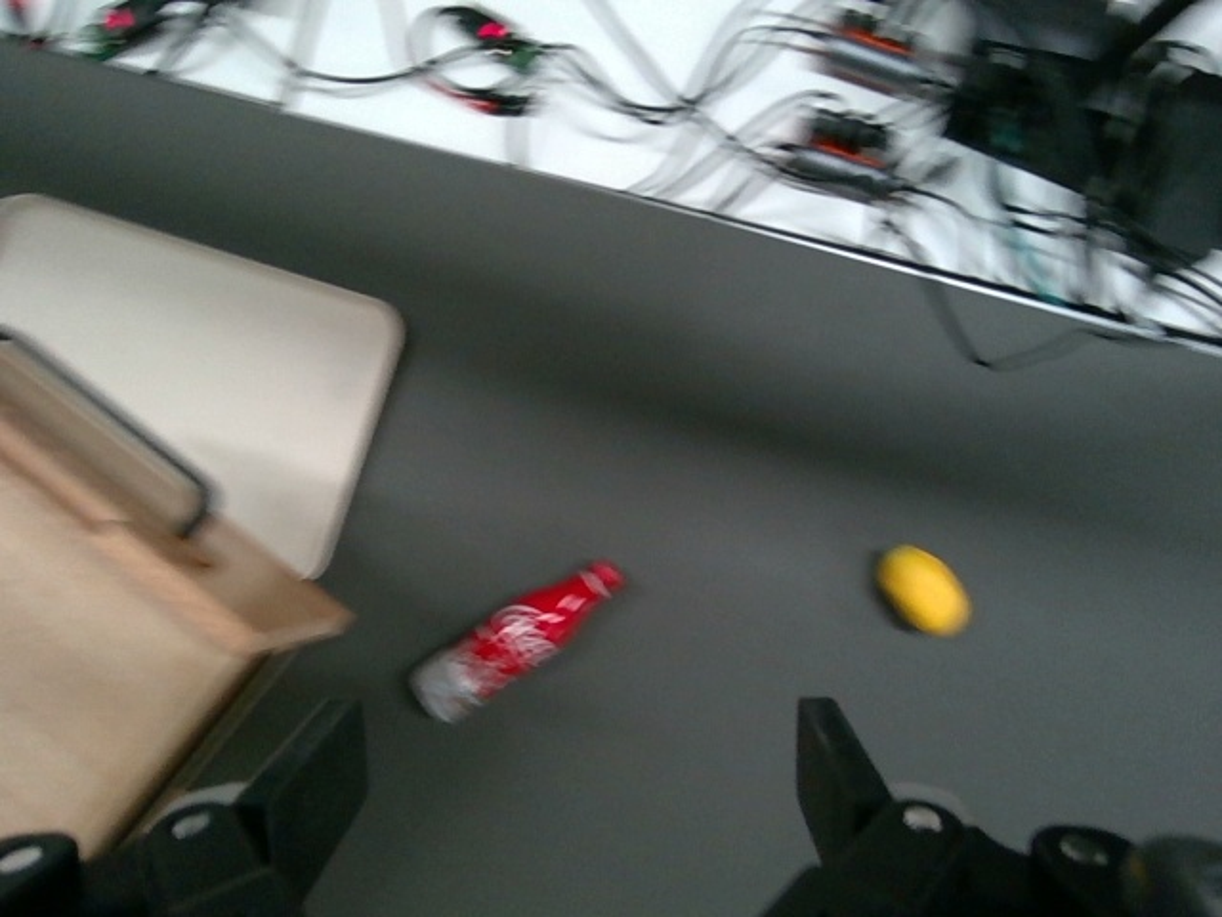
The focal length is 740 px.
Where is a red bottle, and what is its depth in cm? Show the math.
Location: (527, 631)
Endpoints: (423, 704), (618, 570)
Apparent size = √((618 − 423)² + (704 − 570)²) = 237 px
Actual size ≈ 20.0 cm
Distance = focal length × actual size / apparent size = 740 × 20.0 / 237 = 62.4 cm
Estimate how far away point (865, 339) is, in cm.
70.3
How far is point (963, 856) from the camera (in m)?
0.09
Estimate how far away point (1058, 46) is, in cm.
69.2
